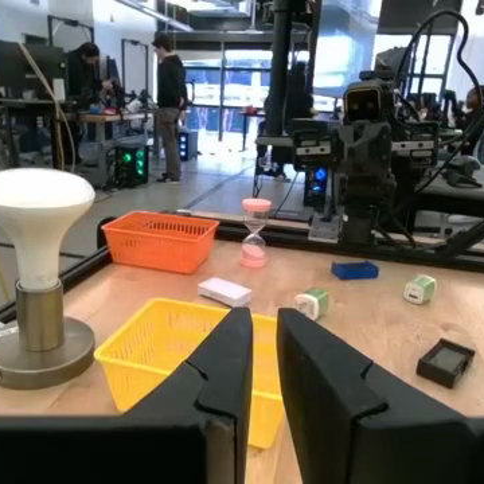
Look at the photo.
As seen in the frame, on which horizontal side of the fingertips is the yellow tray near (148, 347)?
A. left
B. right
A
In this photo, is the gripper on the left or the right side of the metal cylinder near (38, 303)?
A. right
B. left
A
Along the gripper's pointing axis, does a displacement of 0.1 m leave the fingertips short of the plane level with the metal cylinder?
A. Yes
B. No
A
